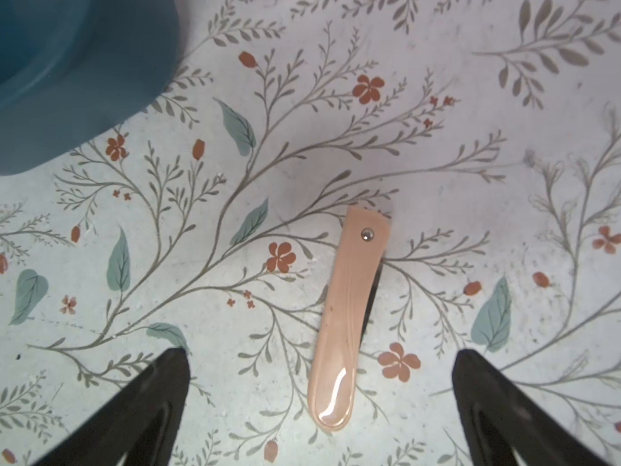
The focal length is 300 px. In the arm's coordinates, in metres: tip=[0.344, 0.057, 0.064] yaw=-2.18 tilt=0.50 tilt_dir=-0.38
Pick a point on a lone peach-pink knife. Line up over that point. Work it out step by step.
Lone peach-pink knife: at (352, 306)
Spot straight below the gripper: (333, 318)
Error right in the image: about 0.009 m
Error up in the image: about 0.005 m
Image right, in the arm's axes = (cos(yaw), sin(yaw)) = (cos(-2.18), sin(-2.18)) = (-0.572, -0.820)
Image up, in the arm's axes = (-sin(yaw), cos(yaw)) = (0.820, -0.572)
Move = error right * image right + error up * image up = 0.009 * (-0.572, -0.820) + 0.005 * (0.820, -0.572) = (-0.001, -0.010) m
Goal = tip + move = (0.344, 0.057) + (-0.001, -0.010) = (0.343, 0.047) m
Distance to move = sqrt((-0.001)^2 + (-0.010)^2) = 0.010 m
Lined up before moving (within 0.02 m)? 0.010 < 0.02, so yes
